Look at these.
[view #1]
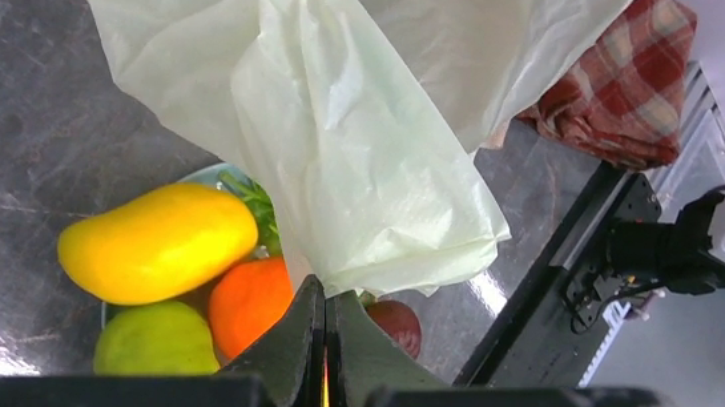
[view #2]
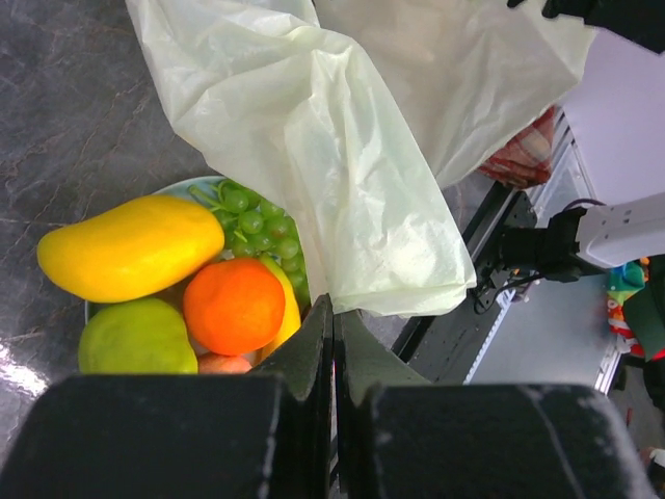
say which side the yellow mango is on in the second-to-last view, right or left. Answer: left
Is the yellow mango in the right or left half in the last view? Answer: left
